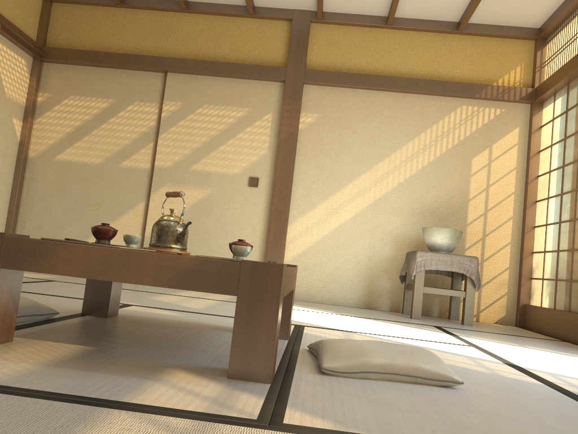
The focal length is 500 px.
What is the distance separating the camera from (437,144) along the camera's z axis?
5084 mm

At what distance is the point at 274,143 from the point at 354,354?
3.69 meters

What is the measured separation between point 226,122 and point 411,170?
77.8 inches

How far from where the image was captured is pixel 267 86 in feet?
17.2

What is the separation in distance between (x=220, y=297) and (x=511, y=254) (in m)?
2.87

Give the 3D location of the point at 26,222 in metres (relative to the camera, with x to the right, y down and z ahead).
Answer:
(-2.77, 0.06, 5.29)

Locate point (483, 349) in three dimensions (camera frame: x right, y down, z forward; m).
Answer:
(1.08, 0.74, 2.79)

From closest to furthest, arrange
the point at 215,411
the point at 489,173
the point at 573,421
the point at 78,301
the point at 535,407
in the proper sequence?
the point at 215,411, the point at 573,421, the point at 535,407, the point at 78,301, the point at 489,173

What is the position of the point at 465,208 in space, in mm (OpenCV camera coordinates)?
(1763, -87, 5003)

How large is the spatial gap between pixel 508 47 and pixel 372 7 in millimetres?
1463

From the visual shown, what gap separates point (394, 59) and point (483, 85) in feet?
3.07

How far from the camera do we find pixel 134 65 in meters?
5.28

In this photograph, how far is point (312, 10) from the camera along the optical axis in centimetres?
522

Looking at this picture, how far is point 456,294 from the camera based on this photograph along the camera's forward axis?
14.1 ft

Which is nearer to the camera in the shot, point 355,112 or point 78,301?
point 78,301

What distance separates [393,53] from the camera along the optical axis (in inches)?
205

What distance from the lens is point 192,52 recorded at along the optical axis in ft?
17.5

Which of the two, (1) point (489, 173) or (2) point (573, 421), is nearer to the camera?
(2) point (573, 421)

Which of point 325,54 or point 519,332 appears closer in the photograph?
point 519,332

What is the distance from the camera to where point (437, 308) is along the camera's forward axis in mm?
4926

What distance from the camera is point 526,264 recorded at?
15.9ft

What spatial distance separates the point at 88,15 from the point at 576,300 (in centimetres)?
549

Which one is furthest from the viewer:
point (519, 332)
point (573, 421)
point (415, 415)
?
point (519, 332)
